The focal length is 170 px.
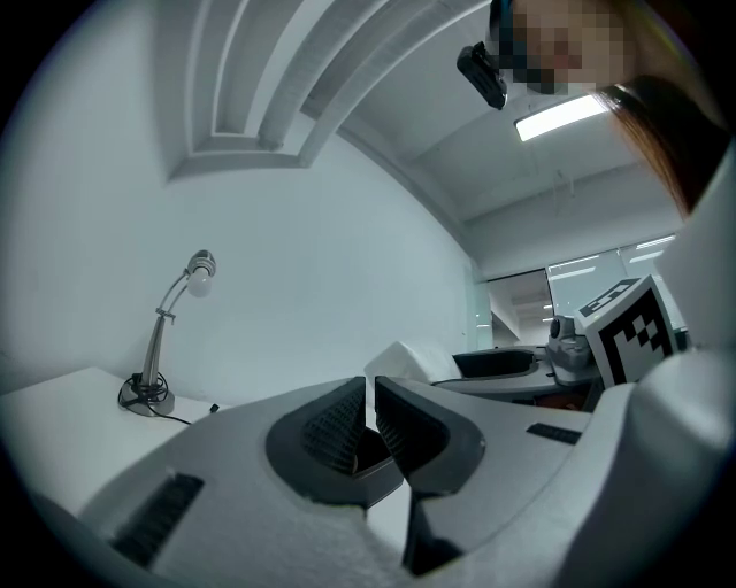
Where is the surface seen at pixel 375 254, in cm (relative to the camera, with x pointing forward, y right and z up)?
(98.8, 3.8, 22.4)

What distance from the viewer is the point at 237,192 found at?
557mm

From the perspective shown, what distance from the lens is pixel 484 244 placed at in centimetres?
245.7

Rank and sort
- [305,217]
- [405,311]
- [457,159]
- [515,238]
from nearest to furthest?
[305,217]
[405,311]
[457,159]
[515,238]

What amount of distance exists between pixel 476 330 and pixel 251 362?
2173mm

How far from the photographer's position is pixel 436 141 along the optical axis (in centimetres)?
156.5

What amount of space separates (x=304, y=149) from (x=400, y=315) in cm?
106.0

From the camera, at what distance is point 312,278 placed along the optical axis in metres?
0.72

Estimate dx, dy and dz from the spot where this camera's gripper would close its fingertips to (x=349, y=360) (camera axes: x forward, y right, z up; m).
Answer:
(0.645, -0.098, -0.252)

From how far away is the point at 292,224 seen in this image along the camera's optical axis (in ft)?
2.30

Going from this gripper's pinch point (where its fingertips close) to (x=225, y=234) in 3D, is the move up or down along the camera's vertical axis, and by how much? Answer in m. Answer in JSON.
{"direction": "up", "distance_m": 0.270}

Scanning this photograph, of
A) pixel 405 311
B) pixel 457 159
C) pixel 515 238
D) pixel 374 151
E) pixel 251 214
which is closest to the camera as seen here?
pixel 251 214

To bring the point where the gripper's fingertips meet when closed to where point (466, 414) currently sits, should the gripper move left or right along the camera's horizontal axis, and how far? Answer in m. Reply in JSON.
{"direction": "right", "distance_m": 0.032}

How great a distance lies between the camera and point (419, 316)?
3.776 ft

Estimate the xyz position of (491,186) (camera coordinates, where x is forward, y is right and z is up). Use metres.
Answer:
(2.086, 1.879, 1.637)

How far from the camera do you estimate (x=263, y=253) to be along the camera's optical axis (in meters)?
0.60

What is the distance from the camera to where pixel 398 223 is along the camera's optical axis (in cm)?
120.4

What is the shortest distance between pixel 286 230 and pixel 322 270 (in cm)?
23.4

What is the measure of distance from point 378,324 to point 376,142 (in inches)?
74.48

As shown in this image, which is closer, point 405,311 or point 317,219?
point 317,219

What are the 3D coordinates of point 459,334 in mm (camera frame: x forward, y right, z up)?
(1554, 880, -408)

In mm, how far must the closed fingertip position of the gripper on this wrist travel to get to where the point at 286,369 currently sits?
612

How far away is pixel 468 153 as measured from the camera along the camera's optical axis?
1.74m

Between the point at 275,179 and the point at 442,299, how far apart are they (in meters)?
1.42

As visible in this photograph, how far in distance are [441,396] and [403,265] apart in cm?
110.9

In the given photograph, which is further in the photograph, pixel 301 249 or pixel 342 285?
pixel 342 285

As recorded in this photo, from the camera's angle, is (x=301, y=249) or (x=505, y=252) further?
(x=505, y=252)
